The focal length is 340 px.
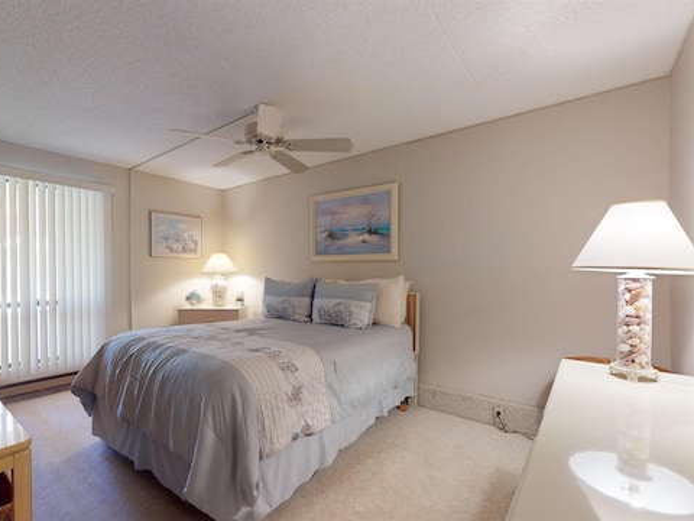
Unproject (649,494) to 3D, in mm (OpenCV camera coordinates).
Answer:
(564, 444, 731)

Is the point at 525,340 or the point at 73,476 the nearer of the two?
the point at 73,476

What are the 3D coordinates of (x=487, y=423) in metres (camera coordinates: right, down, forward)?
(1.07, 1.28, 2.85)

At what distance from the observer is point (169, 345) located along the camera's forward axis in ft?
6.45

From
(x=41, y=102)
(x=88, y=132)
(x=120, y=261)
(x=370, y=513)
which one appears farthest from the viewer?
(x=120, y=261)

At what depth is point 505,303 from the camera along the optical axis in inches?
112

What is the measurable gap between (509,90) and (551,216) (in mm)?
937

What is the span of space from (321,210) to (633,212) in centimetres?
272

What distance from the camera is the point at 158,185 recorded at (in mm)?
3935

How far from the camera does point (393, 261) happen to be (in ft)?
11.1

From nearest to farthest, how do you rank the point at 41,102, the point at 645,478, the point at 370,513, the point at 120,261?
1. the point at 645,478
2. the point at 370,513
3. the point at 41,102
4. the point at 120,261

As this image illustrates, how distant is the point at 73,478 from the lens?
179 centimetres

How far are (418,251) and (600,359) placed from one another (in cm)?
147

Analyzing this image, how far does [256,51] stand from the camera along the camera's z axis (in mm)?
1795

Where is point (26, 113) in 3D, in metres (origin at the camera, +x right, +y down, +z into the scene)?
(-2.42, -1.11, 2.26)

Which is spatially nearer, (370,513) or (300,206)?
(370,513)

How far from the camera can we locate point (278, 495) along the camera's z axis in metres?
1.65

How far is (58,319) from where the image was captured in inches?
121

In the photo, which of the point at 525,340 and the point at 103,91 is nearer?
the point at 103,91

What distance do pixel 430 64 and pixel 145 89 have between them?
5.89ft

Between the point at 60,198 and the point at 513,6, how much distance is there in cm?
395

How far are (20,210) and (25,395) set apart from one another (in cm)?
175

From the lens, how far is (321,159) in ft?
12.1
